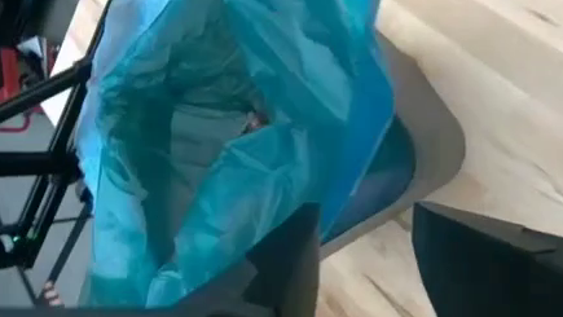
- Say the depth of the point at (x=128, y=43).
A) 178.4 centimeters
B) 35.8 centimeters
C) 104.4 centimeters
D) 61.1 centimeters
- D)
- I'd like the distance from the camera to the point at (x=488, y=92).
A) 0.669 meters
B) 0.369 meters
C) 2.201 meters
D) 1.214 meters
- B)
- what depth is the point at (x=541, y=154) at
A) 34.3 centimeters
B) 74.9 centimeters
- A)
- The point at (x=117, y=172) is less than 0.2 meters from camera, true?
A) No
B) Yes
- A)
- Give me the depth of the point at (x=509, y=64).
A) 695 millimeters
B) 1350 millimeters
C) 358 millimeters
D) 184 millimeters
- C)
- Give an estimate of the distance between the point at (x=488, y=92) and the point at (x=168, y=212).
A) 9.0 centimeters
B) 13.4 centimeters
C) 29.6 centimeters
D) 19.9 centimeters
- C)
